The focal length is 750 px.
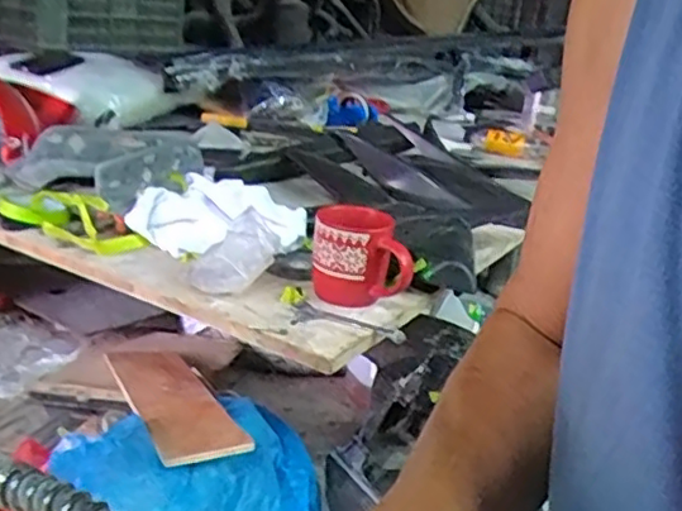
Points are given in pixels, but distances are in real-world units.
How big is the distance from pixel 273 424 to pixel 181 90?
0.774 m

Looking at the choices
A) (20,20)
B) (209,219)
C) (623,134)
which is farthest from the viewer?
(20,20)

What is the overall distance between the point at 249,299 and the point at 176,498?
272 mm

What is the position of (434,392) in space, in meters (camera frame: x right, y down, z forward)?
(0.158, 0.231, 1.260)

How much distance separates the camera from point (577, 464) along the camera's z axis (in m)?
0.287

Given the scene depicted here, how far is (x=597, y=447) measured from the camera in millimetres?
269

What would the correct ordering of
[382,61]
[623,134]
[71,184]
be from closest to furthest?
[623,134], [71,184], [382,61]

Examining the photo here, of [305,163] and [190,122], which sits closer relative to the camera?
[305,163]

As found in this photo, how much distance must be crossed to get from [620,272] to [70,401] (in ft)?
3.780

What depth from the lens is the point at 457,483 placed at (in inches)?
10.90

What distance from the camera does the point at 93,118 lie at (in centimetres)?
133.9

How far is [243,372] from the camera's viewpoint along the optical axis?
4.667 ft

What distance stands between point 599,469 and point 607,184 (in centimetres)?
10.6

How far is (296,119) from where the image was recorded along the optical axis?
160.9cm

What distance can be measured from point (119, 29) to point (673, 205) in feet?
6.706

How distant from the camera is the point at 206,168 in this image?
1.245 metres

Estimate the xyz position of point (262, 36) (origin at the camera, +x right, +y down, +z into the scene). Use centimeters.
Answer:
(-28.6, -80.1, 274.5)

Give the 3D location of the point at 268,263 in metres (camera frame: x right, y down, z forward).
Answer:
(-0.083, 0.009, 0.870)

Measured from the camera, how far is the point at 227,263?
0.855m

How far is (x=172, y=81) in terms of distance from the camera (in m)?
1.542

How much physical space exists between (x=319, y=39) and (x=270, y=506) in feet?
7.159

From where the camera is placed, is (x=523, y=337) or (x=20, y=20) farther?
(x=20, y=20)

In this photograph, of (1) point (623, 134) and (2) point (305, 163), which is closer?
(1) point (623, 134)
